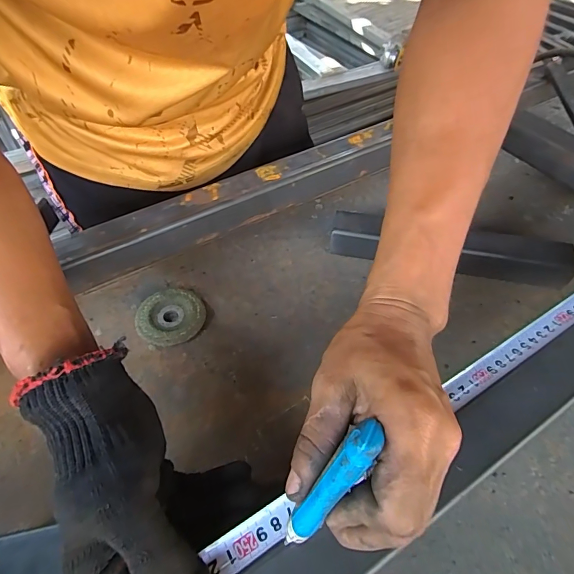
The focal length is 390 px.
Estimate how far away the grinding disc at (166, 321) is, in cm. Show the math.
Edges: (134, 317), (206, 317)
Real span across the view ≈ 7.7 cm
Apparent span = 206 - 134 = 72 px
Distance from the camera = focal length · real span / apparent span = 390 · 7.7 / 72 = 41.7 cm
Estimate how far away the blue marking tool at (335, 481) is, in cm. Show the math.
Edges: (375, 418), (287, 545)
Real span across the view ≈ 7.2 cm
Apparent span = √((375 - 287)² + (545 - 418)²) = 155 px
Distance from the camera = focal length · real span / apparent span = 390 · 7.2 / 155 = 18.1 cm
